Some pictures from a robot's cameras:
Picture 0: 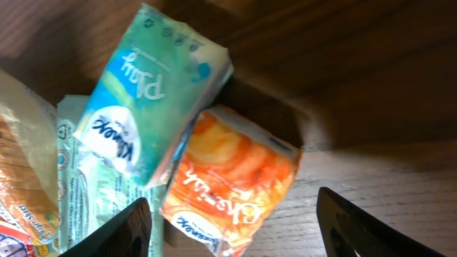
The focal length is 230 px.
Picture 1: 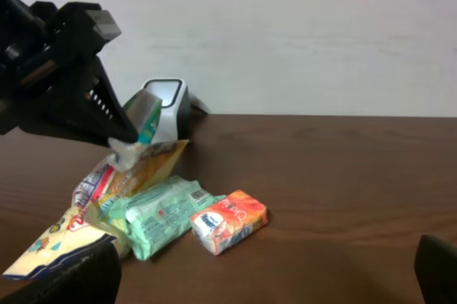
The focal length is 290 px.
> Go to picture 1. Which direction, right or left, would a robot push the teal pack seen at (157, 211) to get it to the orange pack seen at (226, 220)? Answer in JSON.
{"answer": "right"}
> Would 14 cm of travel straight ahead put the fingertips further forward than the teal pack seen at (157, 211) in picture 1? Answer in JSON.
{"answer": false}
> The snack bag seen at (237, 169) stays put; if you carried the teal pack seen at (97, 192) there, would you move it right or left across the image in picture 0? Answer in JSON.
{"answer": "right"}
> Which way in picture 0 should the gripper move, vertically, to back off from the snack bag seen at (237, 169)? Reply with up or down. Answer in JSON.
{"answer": "down"}
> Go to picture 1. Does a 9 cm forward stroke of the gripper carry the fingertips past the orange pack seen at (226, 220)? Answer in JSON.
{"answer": false}
